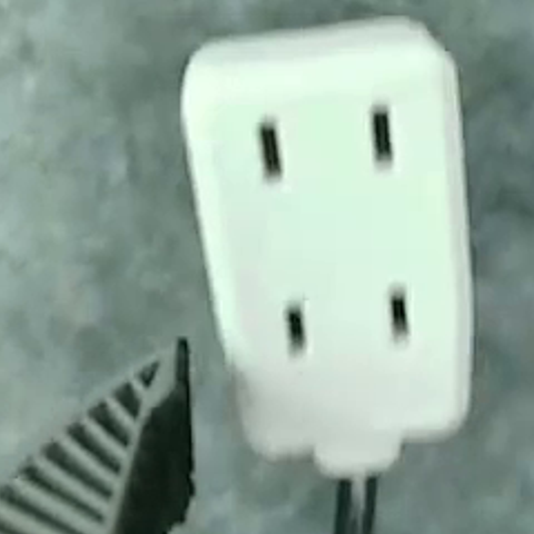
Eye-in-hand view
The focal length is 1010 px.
Operator: How wide must the gripper open to fit around the outlet block near column 325, row 239 (mm)? Digits only.
Robot: 27
Operator: What is the true length of the outlet block near column 325, row 239, not its size in pixels (mm)? Digits only.
Robot: 49
Operator: Give me the range from the camera to the outlet block near column 325, row 239. [mm] Digits only.
Robot: 102
